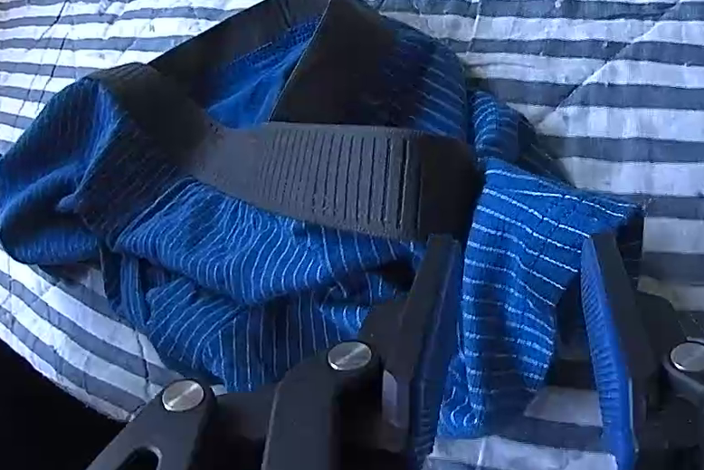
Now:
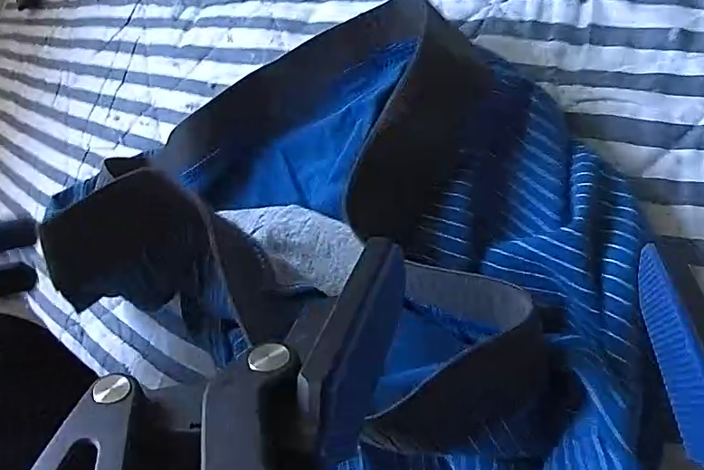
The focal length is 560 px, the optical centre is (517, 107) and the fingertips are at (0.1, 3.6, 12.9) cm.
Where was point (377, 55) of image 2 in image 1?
[286, 34]
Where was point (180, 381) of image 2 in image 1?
[105, 359]
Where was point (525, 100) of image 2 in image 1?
[423, 69]
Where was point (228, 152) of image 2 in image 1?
[149, 131]
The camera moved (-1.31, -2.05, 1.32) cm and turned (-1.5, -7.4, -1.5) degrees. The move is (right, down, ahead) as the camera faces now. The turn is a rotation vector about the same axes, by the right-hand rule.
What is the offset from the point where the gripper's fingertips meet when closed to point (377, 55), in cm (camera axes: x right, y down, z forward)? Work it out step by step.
Match in image 1: (286, 34)
Lens distortion: too large to triangulate
Depth by eye ≈ 23.7 cm
Right of the camera ≈ -6.1 cm
Down from the camera ≈ -2.2 cm
From the fingertips = (right, down, depth) - fingertips = (-6.1, -2.2, 23.7) - (0.1, 3.6, 12.9) = (-6.2, -5.8, 10.8) cm
Is that point where the fingertips would close? no
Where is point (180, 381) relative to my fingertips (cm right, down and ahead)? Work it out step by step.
Match in image 1: (105, 359)
Lens distortion: significant, but it mostly cancels in the depth
Corrected for the turn = (105, 359) rotated by (1.5, 7.4, 1.5) degrees = (205, 313)
Shift in y = 313 - 381 = -68 px
Pixels from centre = 313 - 107 = 206 px
Depth = (focal length × move down - pixels from centre × move ahead) / shift = (560 × (-2.05) - 206 × 1.32) / (-68) = (-1148 - 271.92) / (-68) = -1419.92 / (-68) = 20.9 cm
Right of the camera ≈ -16.2 cm
Down from the camera ≈ 13.2 cm
From the fingertips = (right, down, depth) - fingertips = (-16.2, 13.2, 20.9) - (0.1, 3.6, 12.9) = (-16.3, 9.6, 8.0) cm
Is that point where the fingertips would close? no
